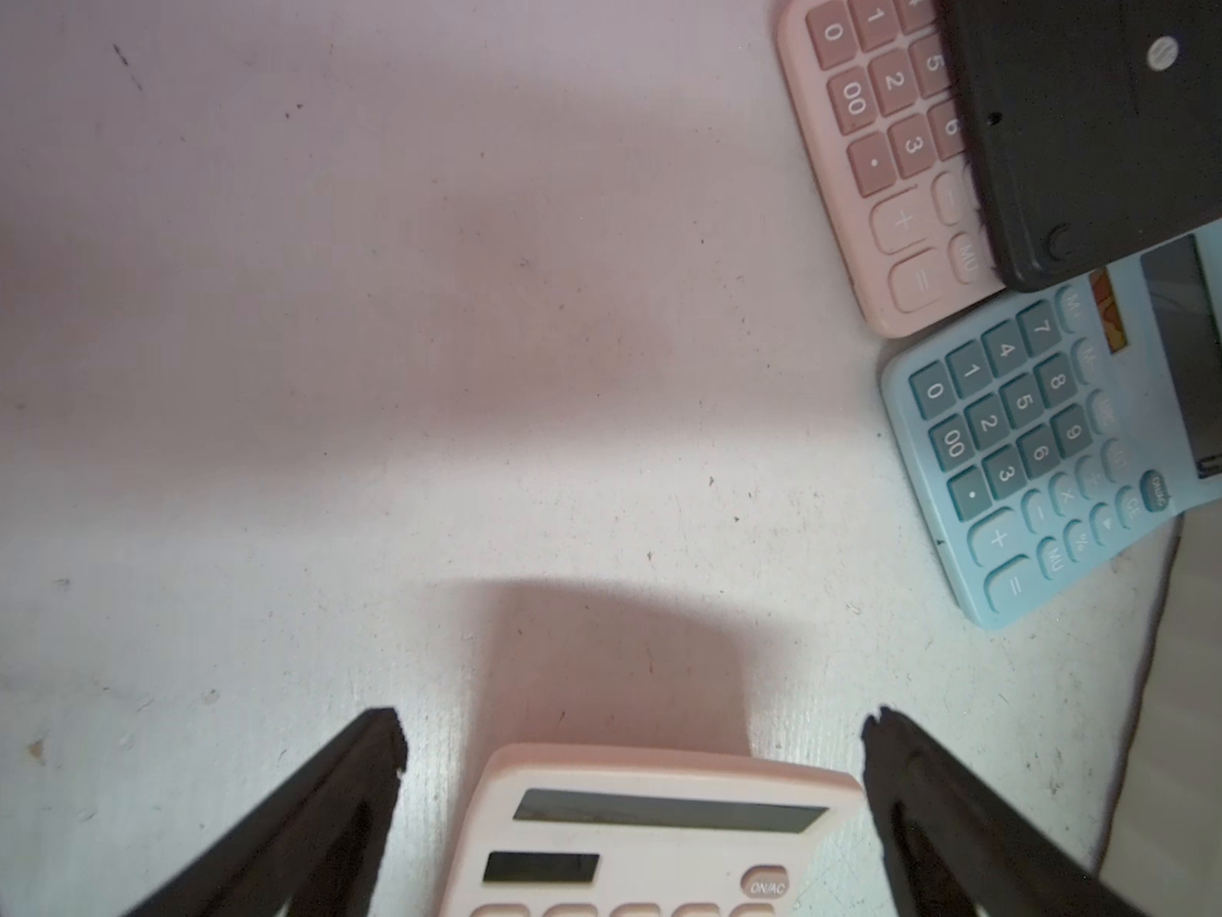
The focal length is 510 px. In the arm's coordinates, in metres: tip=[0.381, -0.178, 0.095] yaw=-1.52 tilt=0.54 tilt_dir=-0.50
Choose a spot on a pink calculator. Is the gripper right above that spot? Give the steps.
Pink calculator: pixel (647, 834)
Spot straight below the gripper: (554, 607)
Offset right in the picture ≈ 0.026 m
Offset up in the picture ≈ -0.064 m
Picture right, in the arm's axes = (cos(yaw), sin(yaw)) = (cos(-1.52), sin(-1.52)) = (0.051, -0.999)
Picture up, in the arm's axes = (-sin(yaw), cos(yaw)) = (0.999, 0.051)
Move = offset right * picture right + offset up * picture up = 0.026 * (0.051, -0.999) + (-0.064) * (0.999, 0.051) = (-0.063, -0.029) m
Goal = tip + move = (0.381, -0.178) + (-0.063, -0.029) = (0.318, -0.207) m
Distance to move = sqrt((-0.063)^2 + (-0.029)^2) = 0.069 m
Lined up (within 0.02 m)? 0.069 >= 0.02, so no
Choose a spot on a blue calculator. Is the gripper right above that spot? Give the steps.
Blue calculator: pixel (1066, 436)
Spot straight below the gripper: (554, 607)
Offset right in the picture ≈ 0.205 m
Offset up in the picture ≈ 0.053 m
Picture right, in the arm's axes = (cos(yaw), sin(yaw)) = (cos(-1.52), sin(-1.52)) = (0.051, -0.999)
Picture up, in the arm's axes = (-sin(yaw), cos(yaw)) = (0.999, 0.051)
Move = offset right * picture right + offset up * picture up = 0.205 * (0.051, -0.999) + 0.053 * (0.999, 0.051) = (0.063, -0.202) m
Goal = tip + move = (0.381, -0.178) + (0.063, -0.202) = (0.444, -0.380) m
Distance to move = sqrt(0.063^2 + (-0.202)^2) = 0.212 m
Lined up (within 0.02 m)? 0.212 >= 0.02, so no
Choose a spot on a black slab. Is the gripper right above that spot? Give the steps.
Black slab: pixel (1139, 118)
Spot straight below the gripper: (554, 607)
Offset right in the picture ≈ 0.192 m
Offset up in the picture ≈ 0.153 m
Picture right, in the arm's axes = (cos(yaw), sin(yaw)) = (cos(-1.52), sin(-1.52)) = (0.051, -0.999)
Picture up, in the arm's axes = (-sin(yaw), cos(yaw)) = (0.999, 0.051)
Move = offset right * picture right + offset up * picture up = 0.192 * (0.051, -0.999) + 0.153 * (0.999, 0.051) = (0.163, -0.184) m
Goal = tip + move = (0.381, -0.178) + (0.163, -0.184) = (0.544, -0.362) m
Distance to move = sqrt(0.163^2 + (-0.184)^2) = 0.246 m
Lined up (within 0.02 m)? 0.246 >= 0.02, so no
